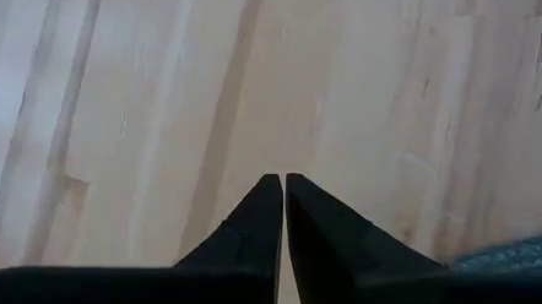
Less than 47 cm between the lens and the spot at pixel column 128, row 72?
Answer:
yes
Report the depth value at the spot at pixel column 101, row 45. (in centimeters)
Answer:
23.7 cm
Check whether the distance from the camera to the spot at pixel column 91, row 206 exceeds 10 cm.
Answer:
yes
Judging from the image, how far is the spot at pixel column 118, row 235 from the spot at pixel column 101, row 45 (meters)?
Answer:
0.116 m
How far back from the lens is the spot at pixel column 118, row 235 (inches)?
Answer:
8.4 in
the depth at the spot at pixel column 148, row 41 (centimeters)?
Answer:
22.1 cm
